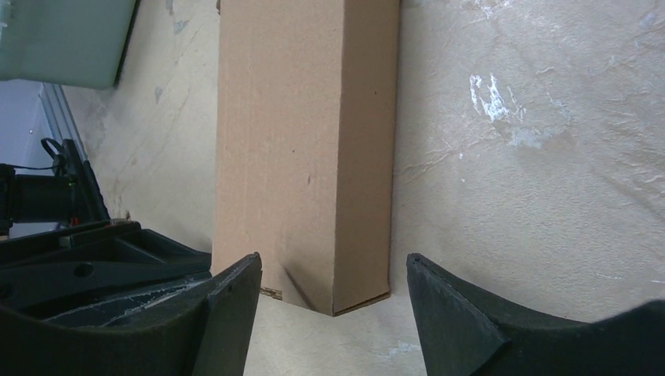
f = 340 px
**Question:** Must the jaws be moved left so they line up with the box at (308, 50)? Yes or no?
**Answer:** yes

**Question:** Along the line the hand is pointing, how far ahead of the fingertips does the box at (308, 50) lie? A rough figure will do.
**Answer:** roughly 3 inches

